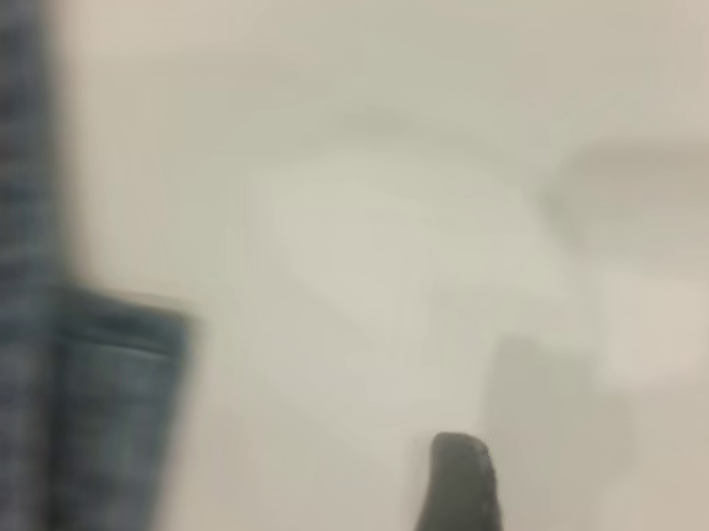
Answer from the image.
(1) The point at (428, 218) from the point at (318, 427), distance (mm)? Format: JSON
Solution: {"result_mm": 63}
(2) Compute the depth of the point at (597, 372) in camera coordinates. Report lengths in mm. Format: JSON
Solution: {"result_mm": 228}
(3) From this vantage point, how far off is the point at (488, 310) (mm)? Format: JSON
Solution: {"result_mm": 233}
(4) Estimate the camera's range to the point at (318, 427). Report lengths in mm. Format: JSON
Solution: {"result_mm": 231}
(5) Judging from the image, how far is the point at (488, 310) from the point at (597, 372) (mm)? Format: JSON
Solution: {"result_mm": 32}
(6) Find the depth of the point at (446, 286). Report lengths in mm. Format: JSON
Solution: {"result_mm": 235}
